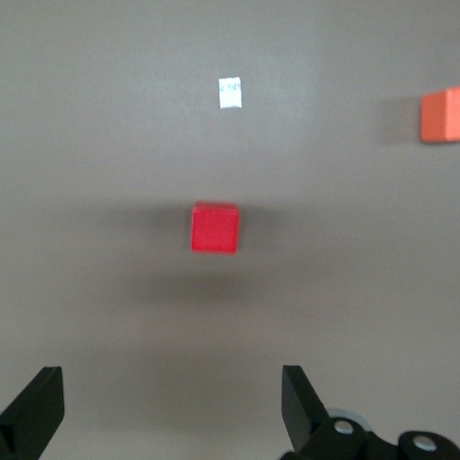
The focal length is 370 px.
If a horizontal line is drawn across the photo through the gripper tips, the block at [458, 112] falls above it.
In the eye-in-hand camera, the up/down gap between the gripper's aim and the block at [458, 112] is 16.3 centimeters up.
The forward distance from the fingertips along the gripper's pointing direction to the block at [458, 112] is 20.9 centimeters.
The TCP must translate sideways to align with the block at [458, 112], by 26.4 centimeters right.
